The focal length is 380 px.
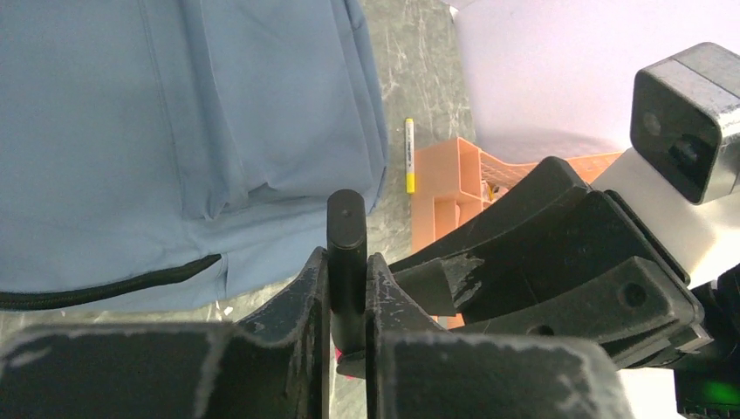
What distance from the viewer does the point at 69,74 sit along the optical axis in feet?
0.827

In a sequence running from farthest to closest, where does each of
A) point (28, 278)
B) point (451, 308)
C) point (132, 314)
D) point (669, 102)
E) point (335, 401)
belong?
point (132, 314)
point (28, 278)
point (451, 308)
point (669, 102)
point (335, 401)

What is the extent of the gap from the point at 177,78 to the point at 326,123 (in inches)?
5.18

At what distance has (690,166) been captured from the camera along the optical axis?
13.0 centimetres

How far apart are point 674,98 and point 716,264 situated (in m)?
0.065

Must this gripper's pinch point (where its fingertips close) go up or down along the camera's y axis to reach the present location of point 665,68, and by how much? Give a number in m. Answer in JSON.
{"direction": "up", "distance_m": 0.067}

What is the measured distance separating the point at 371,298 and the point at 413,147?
542 mm

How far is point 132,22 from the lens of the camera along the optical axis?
0.277m

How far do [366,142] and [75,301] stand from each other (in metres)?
0.274

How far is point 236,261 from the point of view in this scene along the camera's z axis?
32.8cm

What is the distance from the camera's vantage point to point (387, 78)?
0.590m

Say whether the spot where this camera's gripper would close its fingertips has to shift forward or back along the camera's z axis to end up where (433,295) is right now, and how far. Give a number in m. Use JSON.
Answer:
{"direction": "forward", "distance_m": 0.037}

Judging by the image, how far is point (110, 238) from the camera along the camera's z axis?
0.260 meters

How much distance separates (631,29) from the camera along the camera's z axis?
0.631 metres

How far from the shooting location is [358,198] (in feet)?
0.401

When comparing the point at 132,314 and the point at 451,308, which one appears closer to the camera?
the point at 451,308

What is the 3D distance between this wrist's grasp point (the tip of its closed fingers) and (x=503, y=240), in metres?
0.068

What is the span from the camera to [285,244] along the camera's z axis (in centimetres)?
36.3

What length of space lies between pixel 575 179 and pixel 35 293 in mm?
300

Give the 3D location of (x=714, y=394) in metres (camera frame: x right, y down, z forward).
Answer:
(0.182, 0.096, 0.197)

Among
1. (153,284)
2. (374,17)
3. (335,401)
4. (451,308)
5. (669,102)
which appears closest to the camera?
(335,401)

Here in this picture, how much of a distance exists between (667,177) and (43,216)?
1.096 feet

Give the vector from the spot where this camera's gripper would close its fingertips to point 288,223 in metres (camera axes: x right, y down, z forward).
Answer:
(-0.069, -0.006, 0.203)

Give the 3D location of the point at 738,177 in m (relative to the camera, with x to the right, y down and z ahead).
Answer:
(0.124, -0.011, 0.125)

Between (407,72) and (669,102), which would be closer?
(669,102)

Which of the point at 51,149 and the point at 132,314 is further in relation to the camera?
the point at 132,314

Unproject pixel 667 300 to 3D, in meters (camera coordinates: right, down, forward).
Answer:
(0.092, 0.027, 0.115)
